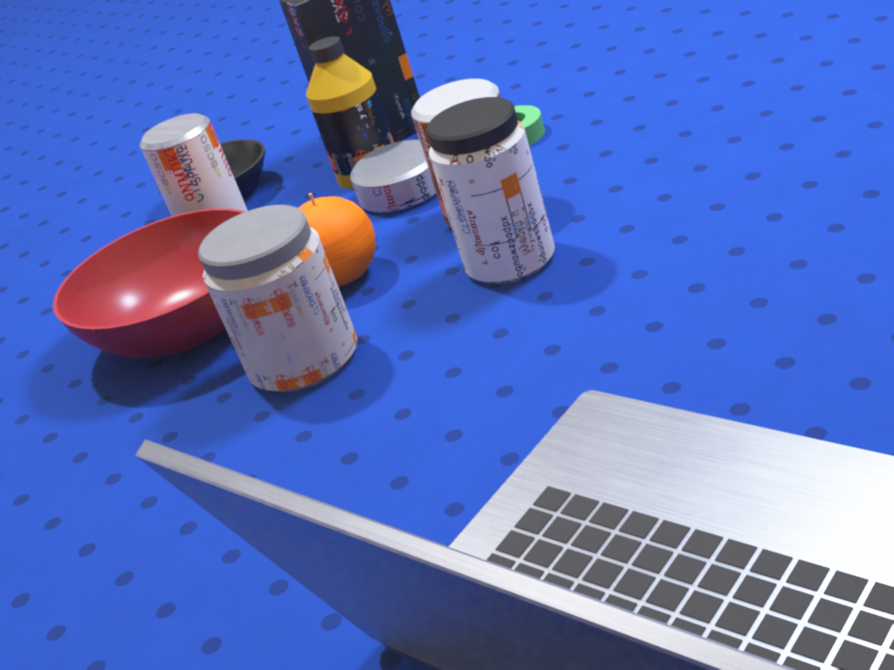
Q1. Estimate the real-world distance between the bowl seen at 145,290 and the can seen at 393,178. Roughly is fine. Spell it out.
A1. Twenty-four centimetres

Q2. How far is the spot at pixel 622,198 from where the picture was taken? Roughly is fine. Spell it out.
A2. Ninety-five centimetres

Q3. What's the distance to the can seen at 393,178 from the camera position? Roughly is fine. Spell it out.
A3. One hundred three centimetres

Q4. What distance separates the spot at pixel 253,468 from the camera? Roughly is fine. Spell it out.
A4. Seventy-eight centimetres

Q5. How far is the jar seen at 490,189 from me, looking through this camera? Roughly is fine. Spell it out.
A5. Eighty-four centimetres

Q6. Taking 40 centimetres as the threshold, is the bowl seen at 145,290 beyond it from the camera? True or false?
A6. True

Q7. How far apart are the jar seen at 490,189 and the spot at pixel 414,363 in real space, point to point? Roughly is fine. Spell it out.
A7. Fourteen centimetres

